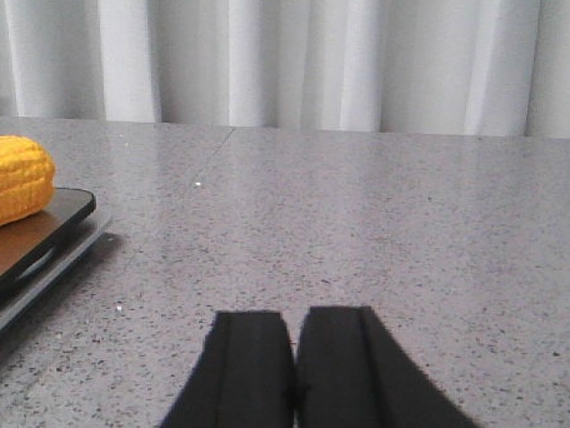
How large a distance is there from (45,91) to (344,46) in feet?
1.182

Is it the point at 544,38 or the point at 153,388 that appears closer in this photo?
the point at 153,388

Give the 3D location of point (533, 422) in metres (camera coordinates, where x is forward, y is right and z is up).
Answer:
(0.261, 0.102, -0.086)

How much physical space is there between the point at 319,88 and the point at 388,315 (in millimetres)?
425

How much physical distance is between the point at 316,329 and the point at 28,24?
0.706 meters

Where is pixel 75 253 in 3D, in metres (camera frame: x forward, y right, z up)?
(0.354, -0.120, -0.022)

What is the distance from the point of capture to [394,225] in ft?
1.471

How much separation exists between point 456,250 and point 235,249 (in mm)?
147

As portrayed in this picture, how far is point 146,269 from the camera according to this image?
0.379m

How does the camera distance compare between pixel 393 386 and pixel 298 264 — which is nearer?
pixel 393 386

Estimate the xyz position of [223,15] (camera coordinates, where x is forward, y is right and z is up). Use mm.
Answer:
(685, -70, 223)

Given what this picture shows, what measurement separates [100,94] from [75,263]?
415 mm

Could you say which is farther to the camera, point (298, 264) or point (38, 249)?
point (298, 264)

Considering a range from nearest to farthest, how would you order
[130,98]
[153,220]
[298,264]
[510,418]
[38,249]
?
[510,418] → [38,249] → [298,264] → [153,220] → [130,98]

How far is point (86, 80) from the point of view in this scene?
74.4cm

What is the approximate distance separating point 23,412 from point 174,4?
1.751ft

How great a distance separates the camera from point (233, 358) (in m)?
0.092

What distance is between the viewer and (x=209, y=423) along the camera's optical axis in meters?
0.077

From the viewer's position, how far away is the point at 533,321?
33.2 cm

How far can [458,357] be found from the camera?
0.990 ft

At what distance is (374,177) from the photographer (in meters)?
0.550

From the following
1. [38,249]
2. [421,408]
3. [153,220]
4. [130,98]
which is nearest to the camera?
[421,408]

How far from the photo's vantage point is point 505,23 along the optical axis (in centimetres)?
64.5
